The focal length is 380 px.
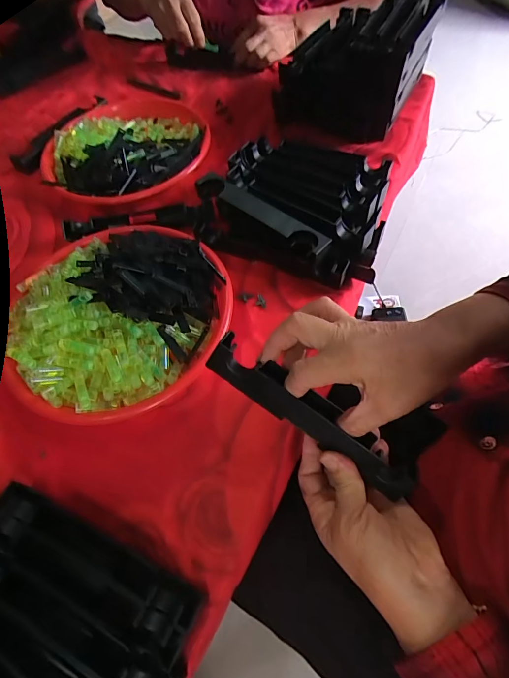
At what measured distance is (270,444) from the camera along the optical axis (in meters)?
0.364

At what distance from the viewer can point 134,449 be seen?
1.200ft

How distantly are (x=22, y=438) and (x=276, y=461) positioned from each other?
256mm

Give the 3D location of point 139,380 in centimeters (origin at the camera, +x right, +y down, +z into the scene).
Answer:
(-11.5, 4.1, 38.0)

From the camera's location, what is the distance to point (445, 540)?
310 millimetres

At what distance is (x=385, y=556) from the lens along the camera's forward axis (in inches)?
10.27

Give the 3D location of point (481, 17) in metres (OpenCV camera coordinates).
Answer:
(1.135, -1.610, 1.906)

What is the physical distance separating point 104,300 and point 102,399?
0.339 ft

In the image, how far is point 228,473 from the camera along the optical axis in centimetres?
35.3

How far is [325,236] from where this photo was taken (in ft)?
1.390

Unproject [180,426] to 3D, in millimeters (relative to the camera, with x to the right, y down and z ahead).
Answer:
(-73, 87, 377)

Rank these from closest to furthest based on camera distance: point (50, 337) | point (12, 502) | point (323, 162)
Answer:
point (12, 502), point (50, 337), point (323, 162)

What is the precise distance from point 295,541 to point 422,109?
67.7 centimetres

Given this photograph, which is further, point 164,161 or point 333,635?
point 164,161

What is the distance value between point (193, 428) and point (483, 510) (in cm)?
25.6

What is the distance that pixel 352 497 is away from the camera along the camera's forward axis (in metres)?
0.293

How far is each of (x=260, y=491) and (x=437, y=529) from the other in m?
0.152

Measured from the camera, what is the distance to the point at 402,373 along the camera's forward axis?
0.276m

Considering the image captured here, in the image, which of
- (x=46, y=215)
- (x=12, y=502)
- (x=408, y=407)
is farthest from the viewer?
(x=46, y=215)

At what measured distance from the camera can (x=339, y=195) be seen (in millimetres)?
446

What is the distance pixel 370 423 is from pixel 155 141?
1.811 feet

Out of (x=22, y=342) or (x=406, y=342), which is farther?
(x=22, y=342)

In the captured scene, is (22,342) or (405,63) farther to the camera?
(405,63)
